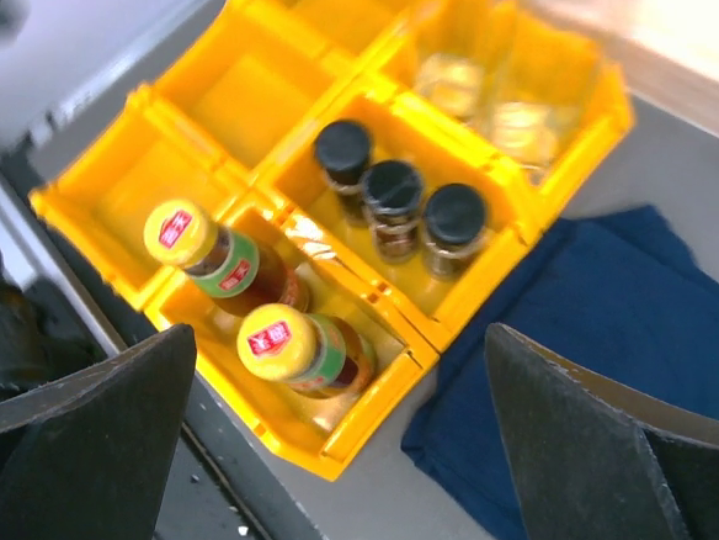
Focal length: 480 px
I want to know how far the black cap at 342,147 is from the camera. [inches] Digits only.
=> 12.7
